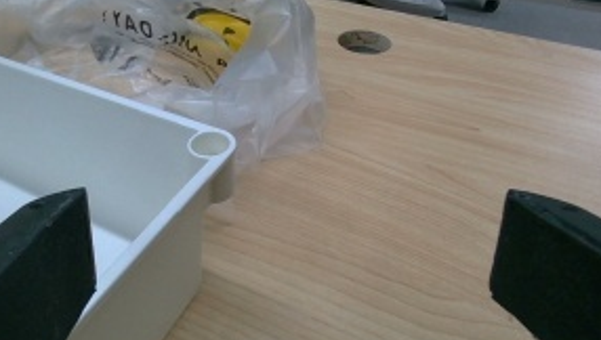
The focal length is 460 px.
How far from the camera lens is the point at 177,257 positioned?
17.4 cm

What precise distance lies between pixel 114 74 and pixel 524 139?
310 mm

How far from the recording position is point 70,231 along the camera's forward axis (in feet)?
0.261

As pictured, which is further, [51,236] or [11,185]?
[11,185]

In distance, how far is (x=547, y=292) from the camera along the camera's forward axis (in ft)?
0.283

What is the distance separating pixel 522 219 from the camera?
0.090 meters

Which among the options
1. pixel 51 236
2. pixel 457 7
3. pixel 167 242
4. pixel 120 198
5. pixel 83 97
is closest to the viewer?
pixel 51 236

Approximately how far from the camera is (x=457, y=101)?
36.6cm

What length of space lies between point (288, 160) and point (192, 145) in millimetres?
127

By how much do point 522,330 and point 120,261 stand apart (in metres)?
0.185

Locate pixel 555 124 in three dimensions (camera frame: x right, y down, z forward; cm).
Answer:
(18.3, -3.2, 35.2)

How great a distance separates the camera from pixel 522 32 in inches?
73.97

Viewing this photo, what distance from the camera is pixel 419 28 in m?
0.464

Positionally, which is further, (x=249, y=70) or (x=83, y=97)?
(x=249, y=70)

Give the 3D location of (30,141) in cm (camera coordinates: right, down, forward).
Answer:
(-14.8, -1.6, 23.5)

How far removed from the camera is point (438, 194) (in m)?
0.286

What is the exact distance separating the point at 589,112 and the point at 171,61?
32.7 centimetres
